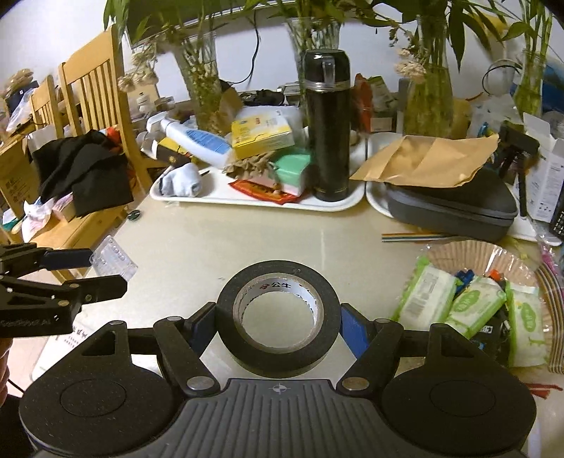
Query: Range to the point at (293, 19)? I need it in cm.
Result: around 31.9cm
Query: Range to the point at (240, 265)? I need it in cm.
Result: around 36.4cm
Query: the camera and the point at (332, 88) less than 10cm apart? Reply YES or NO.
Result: NO
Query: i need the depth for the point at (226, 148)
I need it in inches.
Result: around 20.0in
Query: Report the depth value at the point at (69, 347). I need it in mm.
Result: around 290mm
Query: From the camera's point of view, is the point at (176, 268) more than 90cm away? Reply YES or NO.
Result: NO
